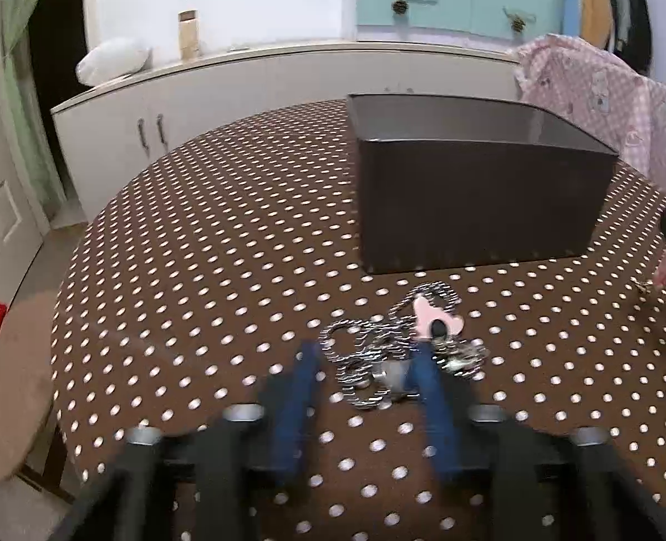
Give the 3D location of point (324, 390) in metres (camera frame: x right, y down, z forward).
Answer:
(-0.004, 0.043, 0.119)

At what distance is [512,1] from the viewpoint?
74.6cm

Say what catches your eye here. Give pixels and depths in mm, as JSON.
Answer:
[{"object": "worktop", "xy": [198, 255], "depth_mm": 185}]

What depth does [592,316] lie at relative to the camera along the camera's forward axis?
0.132 meters

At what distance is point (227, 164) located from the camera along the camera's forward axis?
0.286 metres

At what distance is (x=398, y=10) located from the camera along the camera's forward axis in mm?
785

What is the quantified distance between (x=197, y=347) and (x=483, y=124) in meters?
0.217

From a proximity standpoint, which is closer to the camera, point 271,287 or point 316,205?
point 271,287

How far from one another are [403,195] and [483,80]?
1002 mm

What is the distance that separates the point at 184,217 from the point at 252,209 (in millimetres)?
50

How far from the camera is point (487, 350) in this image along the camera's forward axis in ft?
0.413

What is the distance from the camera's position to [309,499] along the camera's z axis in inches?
3.48

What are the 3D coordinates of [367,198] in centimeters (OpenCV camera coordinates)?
(1.4, -3.0, 13.9)

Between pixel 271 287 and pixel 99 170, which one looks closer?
pixel 271 287

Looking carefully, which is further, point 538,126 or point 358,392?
point 538,126

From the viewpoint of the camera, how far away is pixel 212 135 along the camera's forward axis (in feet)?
1.169

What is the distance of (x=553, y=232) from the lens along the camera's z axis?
153 millimetres

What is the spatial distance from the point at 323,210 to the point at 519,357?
0.469 feet
